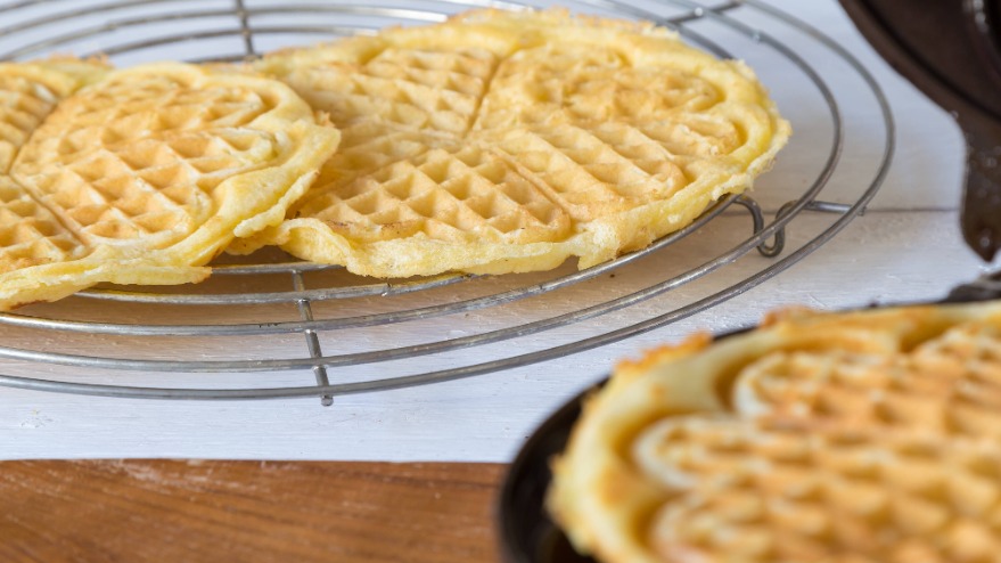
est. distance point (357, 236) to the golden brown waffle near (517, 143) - 7.9 cm
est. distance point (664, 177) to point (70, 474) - 19.0 cm
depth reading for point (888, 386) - 44.9 cm
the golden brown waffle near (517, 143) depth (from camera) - 67.3 cm
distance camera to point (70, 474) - 53.1 cm
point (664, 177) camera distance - 63.5 cm
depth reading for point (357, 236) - 61.2 cm
